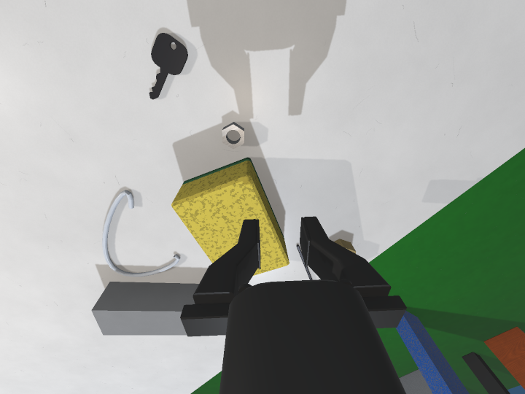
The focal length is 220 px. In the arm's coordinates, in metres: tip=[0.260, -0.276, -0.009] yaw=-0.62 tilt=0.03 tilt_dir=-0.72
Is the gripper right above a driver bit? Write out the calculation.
Driver bit: pixel (306, 268)
Spot straight below the gripper: (270, 181)
Offset right in the image ≈ 0.039 m
Offset up in the image ≈ -0.112 m
Image right, in the arm's axes = (cos(yaw), sin(yaw)) = (cos(-0.62), sin(-0.62)) = (0.814, -0.581)
Image up, in the arm's axes = (-sin(yaw), cos(yaw)) = (0.581, 0.814)
Move = offset right · image right + offset up · image up = 0.039 · (0.814, -0.581) + (-0.112) · (0.581, 0.814) = (-0.033, -0.114) m
Target = tip + move = (0.260, -0.276) + (-0.033, -0.114) = (0.227, -0.390) m
Length of the move = √((-0.033)² + (-0.114)²) = 0.119 m
Lined up (within 0.02 m)? 0.119 ≥ 0.02, so no
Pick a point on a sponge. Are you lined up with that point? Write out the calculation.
Sponge: pixel (225, 210)
Spot straight below the gripper: (270, 181)
Offset right in the image ≈ -0.035 m
Offset up in the image ≈ -0.002 m
Image right, in the arm's axes = (cos(yaw), sin(yaw)) = (cos(-0.62), sin(-0.62)) = (0.814, -0.581)
Image up, in the arm's axes = (-sin(yaw), cos(yaw)) = (0.581, 0.814)
Move = offset right · image right + offset up · image up = -0.035 · (0.814, -0.581) + (-0.002) · (0.581, 0.814) = (-0.030, 0.019) m
Target = tip + move = (0.260, -0.276) + (-0.030, 0.019) = (0.230, -0.257) m
Length of the move = √((-0.030)² + 0.019²) = 0.036 m
Lined up (within 0.02 m)? 0.036 ≥ 0.02, so no
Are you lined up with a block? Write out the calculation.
Block: pixel (143, 308)
Spot straight below the gripper: (270, 181)
Offset right in the image ≈ -0.136 m
Offset up in the image ≈ -0.119 m
Image right, in the arm's axes = (cos(yaw), sin(yaw)) = (cos(-0.62), sin(-0.62)) = (0.814, -0.581)
Image up, in the arm's axes = (-sin(yaw), cos(yaw)) = (0.581, 0.814)
Move = offset right · image right + offset up · image up = -0.136 · (0.814, -0.581) + (-0.119) · (0.581, 0.814) = (-0.180, -0.018) m
Target = tip + move = (0.260, -0.276) + (-0.180, -0.018) = (0.080, -0.294) m
Length of the move = √((-0.180)² + (-0.018)²) = 0.181 m
Lined up (within 0.02 m)? 0.181 ≥ 0.02, so no
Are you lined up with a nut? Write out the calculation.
Nut: pixel (230, 141)
Spot straight below the gripper: (270, 181)
Offset right in the image ≈ -0.031 m
Offset up in the image ≈ 0.040 m
Image right, in the arm's axes = (cos(yaw), sin(yaw)) = (cos(-0.62), sin(-0.62)) = (0.814, -0.581)
Image up, in the arm's axes = (-sin(yaw), cos(yaw)) = (0.581, 0.814)
Move = offset right · image right + offset up · image up = -0.031 · (0.814, -0.581) + 0.040 · (0.581, 0.814) = (-0.002, 0.051) m
Target = tip + move = (0.260, -0.276) + (-0.002, 0.051) = (0.258, -0.225) m
Length of the move = √((-0.002)² + 0.051²) = 0.051 m
Lined up (within 0.02 m)? 0.051 ≥ 0.02, so no
